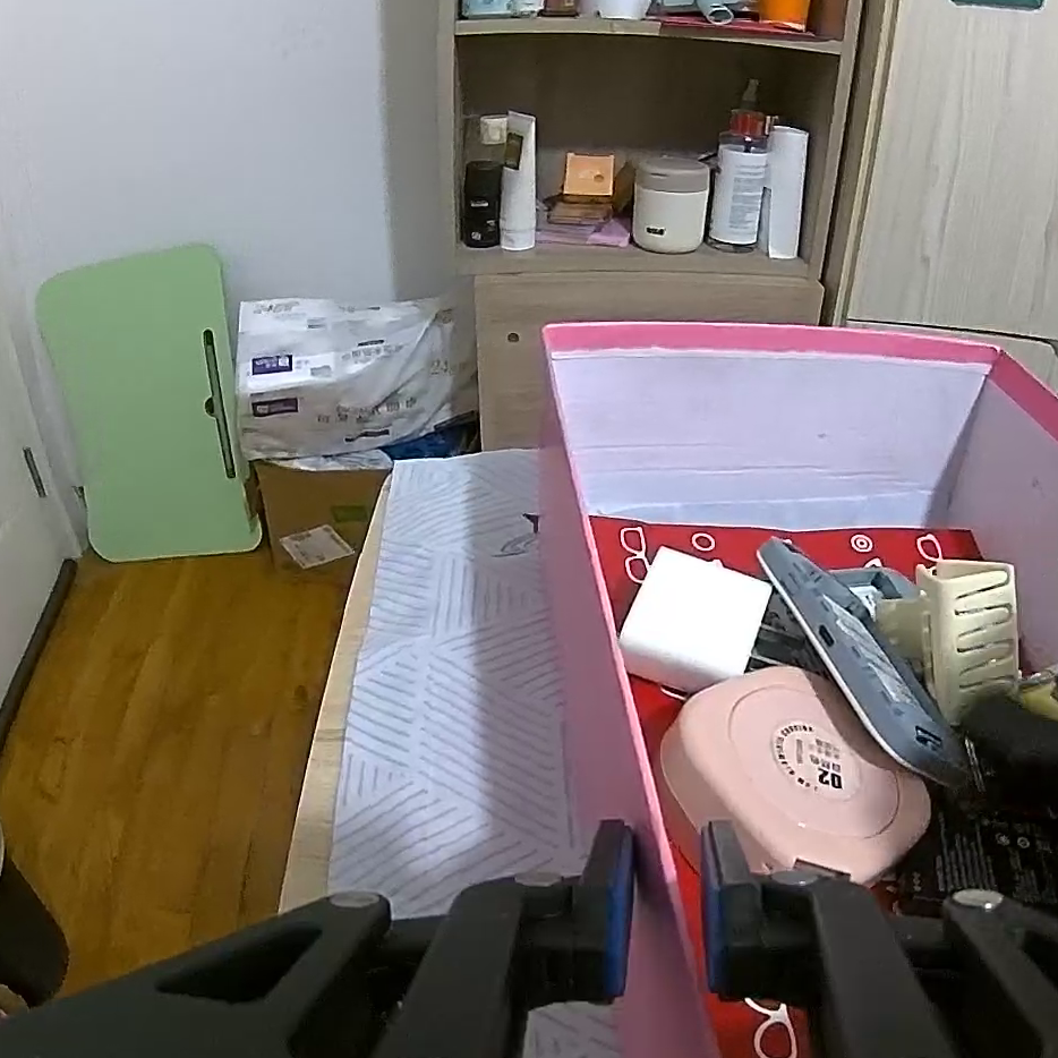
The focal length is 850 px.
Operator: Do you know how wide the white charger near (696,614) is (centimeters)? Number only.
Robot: 4.1
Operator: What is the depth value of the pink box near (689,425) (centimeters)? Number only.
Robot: 34.1
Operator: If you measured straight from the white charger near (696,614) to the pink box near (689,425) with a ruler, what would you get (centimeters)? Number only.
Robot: 10.4
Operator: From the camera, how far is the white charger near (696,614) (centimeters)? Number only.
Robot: 27.5
